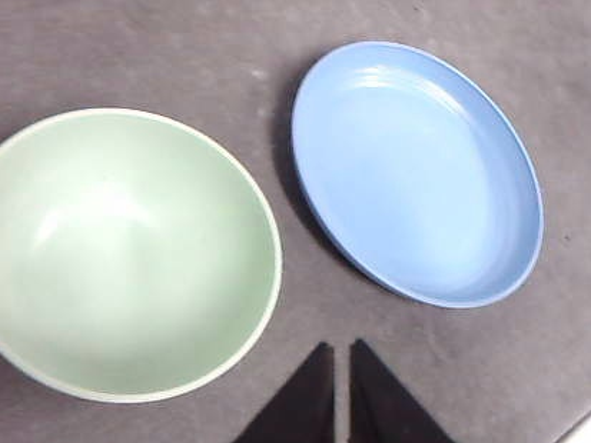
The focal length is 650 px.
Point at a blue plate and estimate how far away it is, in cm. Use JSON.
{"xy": [419, 182], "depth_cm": 45.1}
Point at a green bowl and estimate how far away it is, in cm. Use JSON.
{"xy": [118, 246], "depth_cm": 33.3}
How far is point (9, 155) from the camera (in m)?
0.275
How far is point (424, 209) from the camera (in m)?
0.442
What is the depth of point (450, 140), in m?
0.483
